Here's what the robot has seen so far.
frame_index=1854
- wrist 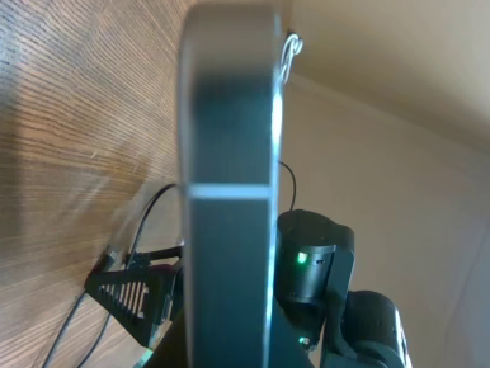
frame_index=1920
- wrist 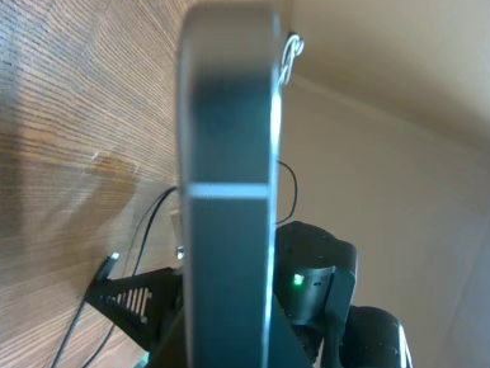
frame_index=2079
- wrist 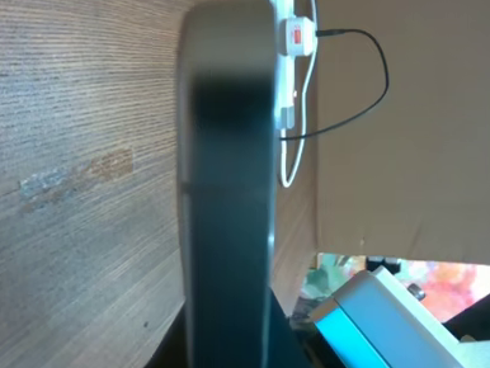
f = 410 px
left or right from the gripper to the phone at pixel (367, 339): Right
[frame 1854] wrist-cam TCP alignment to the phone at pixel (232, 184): Right: 0.0 inches / up: 1.8 inches
